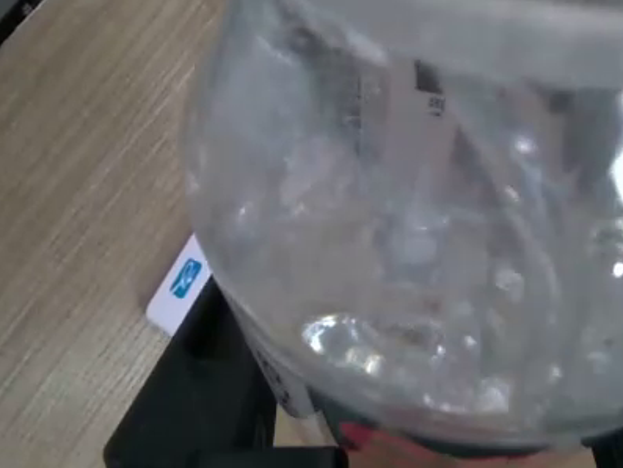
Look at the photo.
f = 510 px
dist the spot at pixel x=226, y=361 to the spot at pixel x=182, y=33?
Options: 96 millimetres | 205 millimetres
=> 205 millimetres
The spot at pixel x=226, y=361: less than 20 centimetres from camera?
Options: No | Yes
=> Yes
